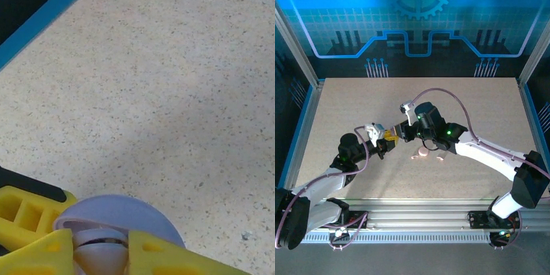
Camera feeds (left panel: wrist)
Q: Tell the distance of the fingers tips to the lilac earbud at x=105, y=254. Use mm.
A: 12 mm
